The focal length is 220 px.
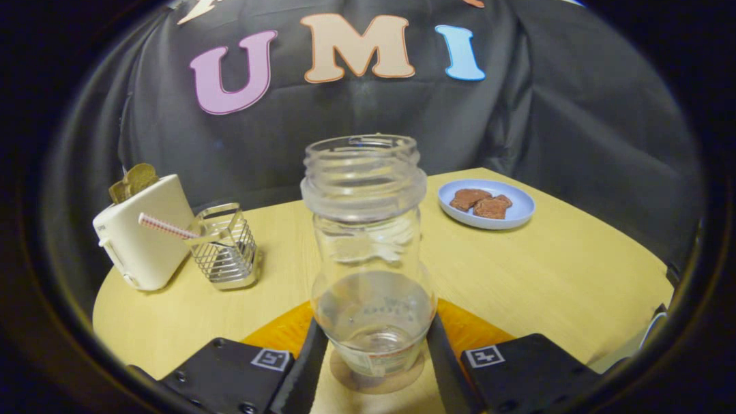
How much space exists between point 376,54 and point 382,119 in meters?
0.233

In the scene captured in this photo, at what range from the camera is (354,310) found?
0.095 meters

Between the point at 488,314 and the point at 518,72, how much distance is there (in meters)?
1.123

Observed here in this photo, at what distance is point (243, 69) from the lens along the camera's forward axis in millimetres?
417

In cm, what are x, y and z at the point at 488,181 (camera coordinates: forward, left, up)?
(46.8, -28.0, 7.1)

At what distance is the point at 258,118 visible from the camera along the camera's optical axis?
0.494 meters

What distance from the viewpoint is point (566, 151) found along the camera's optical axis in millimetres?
665

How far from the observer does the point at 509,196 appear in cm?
42.9

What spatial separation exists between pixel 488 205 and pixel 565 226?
0.198 metres

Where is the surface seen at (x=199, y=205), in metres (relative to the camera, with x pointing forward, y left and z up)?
(0.536, 0.511, 0.008)

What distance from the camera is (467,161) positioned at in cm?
72.1

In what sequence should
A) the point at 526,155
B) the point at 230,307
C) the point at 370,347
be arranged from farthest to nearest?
1. the point at 526,155
2. the point at 230,307
3. the point at 370,347

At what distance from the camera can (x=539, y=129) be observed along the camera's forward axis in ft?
2.461

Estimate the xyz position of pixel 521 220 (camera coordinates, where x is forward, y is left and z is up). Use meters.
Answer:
(0.314, -0.258, -0.025)

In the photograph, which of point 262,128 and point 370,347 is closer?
point 370,347

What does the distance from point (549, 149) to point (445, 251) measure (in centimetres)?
92.3

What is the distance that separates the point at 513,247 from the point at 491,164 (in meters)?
0.617

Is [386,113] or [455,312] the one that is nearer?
[455,312]

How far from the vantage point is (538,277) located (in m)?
0.222

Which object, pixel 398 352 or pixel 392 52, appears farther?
pixel 392 52

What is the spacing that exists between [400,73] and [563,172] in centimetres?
84.0

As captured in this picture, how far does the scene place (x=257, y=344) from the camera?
79mm

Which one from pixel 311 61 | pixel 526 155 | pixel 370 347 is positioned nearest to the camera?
pixel 370 347
